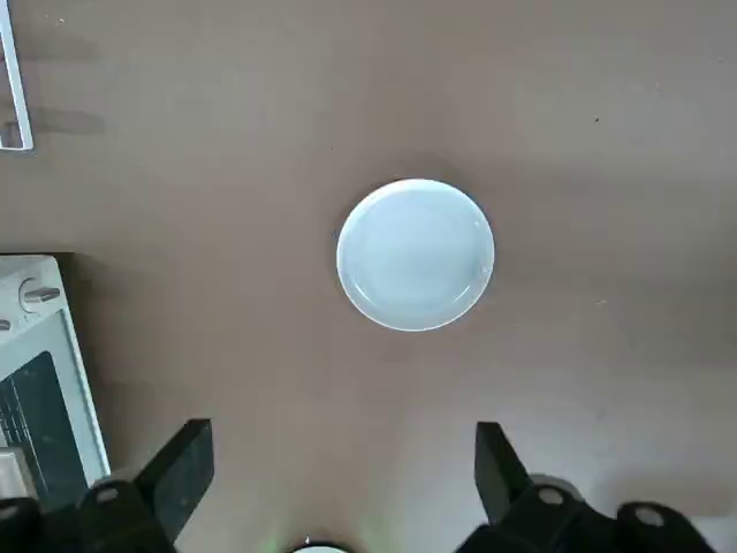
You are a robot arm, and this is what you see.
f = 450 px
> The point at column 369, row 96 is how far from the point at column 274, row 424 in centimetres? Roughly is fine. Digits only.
45
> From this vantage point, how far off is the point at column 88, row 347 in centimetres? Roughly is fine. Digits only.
58
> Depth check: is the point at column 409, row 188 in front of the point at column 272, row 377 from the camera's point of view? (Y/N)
Y
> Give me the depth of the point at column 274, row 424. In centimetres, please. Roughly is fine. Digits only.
62
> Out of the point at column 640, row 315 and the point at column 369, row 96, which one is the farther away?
point at column 640, row 315
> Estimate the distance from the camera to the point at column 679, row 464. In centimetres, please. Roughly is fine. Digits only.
66
